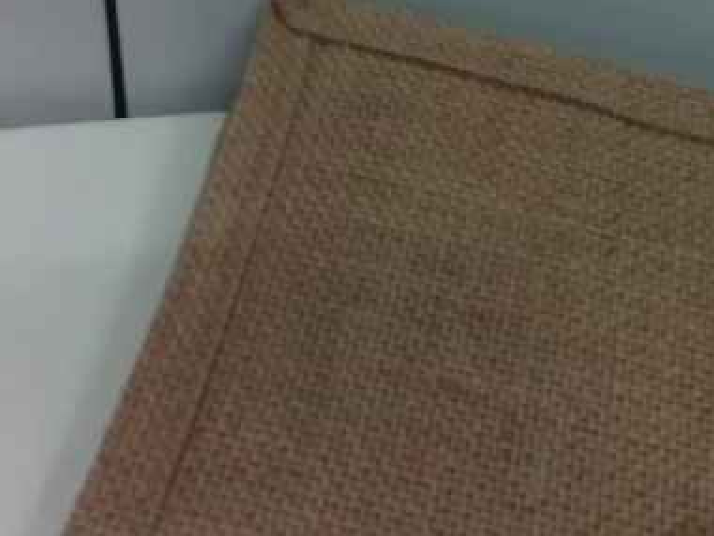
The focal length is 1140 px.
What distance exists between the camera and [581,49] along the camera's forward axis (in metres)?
0.296

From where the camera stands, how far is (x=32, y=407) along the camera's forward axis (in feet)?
0.776

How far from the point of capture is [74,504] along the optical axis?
0.733 ft

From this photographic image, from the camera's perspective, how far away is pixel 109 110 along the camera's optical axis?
0.300 m

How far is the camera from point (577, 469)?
220 millimetres

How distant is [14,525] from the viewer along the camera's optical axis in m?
0.221

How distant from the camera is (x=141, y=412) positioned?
22.2 centimetres

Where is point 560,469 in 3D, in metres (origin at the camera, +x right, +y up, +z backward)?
(0.039, -0.038, -0.220)

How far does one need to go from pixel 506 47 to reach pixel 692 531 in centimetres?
12.4

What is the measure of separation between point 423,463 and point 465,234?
0.057 meters

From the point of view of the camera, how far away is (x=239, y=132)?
261 mm

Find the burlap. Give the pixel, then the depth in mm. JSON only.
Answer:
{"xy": [557, 360], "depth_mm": 234}

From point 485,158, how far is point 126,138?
89mm

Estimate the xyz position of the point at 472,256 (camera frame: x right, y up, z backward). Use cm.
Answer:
(2.5, 0.2, -24.9)

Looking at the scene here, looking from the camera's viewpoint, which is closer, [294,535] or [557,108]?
[294,535]

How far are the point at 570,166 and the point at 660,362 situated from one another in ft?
0.178

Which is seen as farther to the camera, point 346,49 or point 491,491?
point 346,49
